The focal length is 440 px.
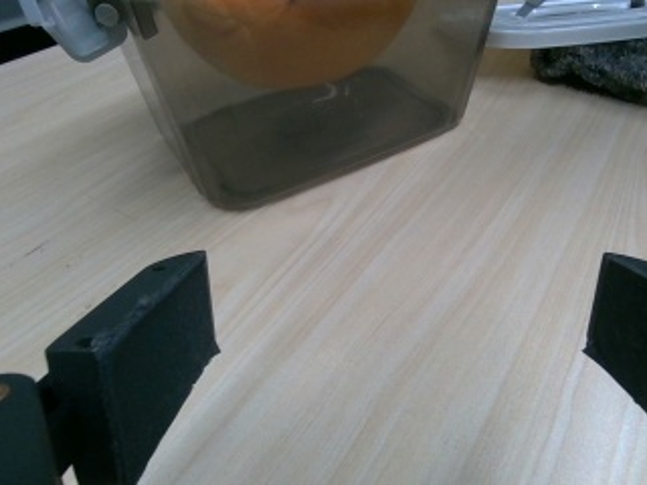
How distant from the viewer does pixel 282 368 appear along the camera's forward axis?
0.188 meters

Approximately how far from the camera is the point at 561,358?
0.179 m

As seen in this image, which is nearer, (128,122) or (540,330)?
(540,330)

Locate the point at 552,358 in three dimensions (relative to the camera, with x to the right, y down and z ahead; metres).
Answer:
(0.098, 0.050, 0.180)

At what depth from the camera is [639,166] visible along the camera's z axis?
0.267 meters

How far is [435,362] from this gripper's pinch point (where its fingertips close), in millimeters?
90

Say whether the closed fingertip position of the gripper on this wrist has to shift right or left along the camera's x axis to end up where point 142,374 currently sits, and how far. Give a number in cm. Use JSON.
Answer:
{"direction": "left", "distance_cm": 4.8}

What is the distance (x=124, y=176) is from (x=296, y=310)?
0.160 meters

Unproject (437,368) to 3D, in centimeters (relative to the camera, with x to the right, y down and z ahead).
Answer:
(4.8, 5.3, 18.1)

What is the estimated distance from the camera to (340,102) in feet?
0.784

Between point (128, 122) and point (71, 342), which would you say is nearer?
point (71, 342)

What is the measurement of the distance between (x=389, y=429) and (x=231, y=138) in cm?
15.5

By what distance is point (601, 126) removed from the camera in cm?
30.1

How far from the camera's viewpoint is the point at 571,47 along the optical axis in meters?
0.330

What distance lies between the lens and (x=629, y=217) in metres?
0.236

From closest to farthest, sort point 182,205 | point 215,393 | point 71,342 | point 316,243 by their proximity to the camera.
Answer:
point 71,342 → point 215,393 → point 316,243 → point 182,205

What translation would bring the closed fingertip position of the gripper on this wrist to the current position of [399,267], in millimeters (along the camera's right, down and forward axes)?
(19, 6, 111)

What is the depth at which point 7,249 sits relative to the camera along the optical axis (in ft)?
0.823

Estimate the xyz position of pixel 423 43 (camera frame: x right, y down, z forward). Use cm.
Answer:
(5.6, -11.1, 24.0)

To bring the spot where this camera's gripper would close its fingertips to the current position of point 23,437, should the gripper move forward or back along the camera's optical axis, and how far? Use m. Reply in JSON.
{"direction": "back", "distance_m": 0.059}

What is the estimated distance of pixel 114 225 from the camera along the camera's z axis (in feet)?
0.850

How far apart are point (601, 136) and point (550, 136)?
0.118ft

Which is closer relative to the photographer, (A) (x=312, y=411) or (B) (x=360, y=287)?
(A) (x=312, y=411)

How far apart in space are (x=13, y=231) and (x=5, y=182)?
54mm

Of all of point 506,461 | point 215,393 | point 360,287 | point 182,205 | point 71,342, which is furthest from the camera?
point 182,205

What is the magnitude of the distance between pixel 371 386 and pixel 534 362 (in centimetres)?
7.1

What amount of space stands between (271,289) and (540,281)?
13.3 cm
